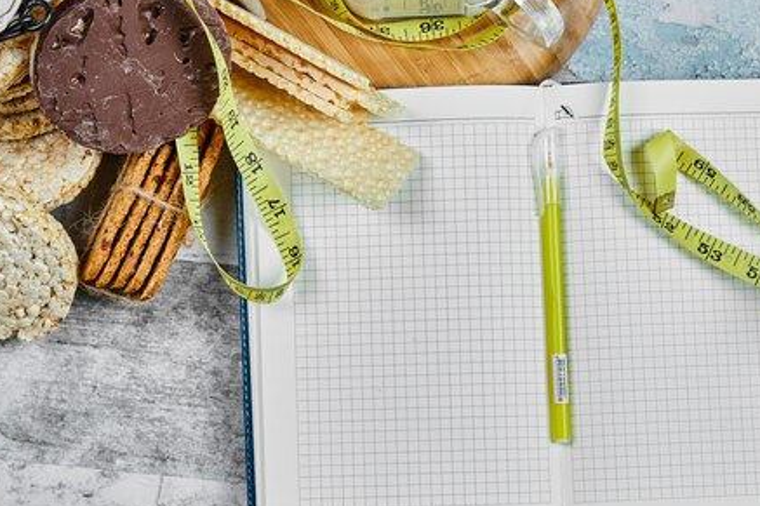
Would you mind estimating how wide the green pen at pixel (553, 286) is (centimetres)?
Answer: ~1.0 cm.
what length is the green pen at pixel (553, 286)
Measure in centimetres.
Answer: ~14.8 cm.
